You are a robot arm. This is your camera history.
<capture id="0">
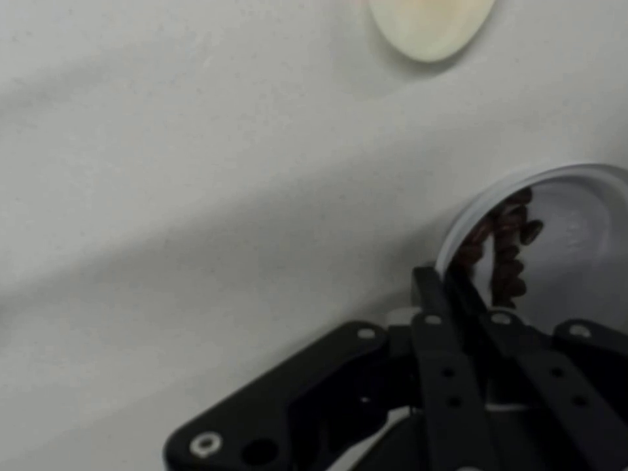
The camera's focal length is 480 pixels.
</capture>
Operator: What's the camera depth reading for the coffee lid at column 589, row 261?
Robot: 186 mm
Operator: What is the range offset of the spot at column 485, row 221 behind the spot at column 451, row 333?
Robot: 48 mm
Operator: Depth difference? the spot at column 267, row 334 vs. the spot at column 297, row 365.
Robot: 66 mm
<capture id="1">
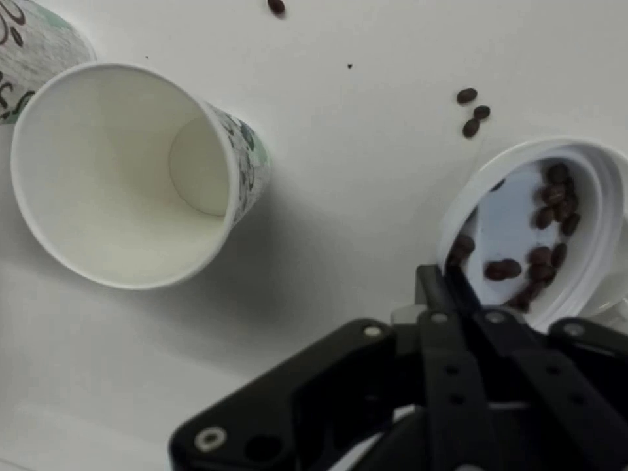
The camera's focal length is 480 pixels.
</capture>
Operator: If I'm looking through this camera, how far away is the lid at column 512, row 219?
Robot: 181 mm
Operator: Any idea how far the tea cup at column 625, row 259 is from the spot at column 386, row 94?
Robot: 165 mm
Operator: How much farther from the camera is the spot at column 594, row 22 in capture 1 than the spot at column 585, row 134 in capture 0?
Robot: 97 mm
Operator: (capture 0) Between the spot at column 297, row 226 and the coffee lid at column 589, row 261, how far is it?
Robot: 121 mm
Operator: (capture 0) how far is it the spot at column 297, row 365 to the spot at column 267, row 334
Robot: 67 mm
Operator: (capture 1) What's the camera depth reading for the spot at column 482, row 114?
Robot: 273 mm
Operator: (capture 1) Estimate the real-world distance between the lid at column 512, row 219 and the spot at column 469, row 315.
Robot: 66 mm
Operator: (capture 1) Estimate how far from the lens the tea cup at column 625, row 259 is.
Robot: 254 mm
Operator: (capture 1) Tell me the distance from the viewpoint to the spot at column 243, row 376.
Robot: 329 mm
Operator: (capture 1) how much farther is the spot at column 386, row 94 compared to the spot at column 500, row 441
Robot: 199 mm
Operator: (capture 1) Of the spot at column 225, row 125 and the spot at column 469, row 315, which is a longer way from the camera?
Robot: the spot at column 225, row 125
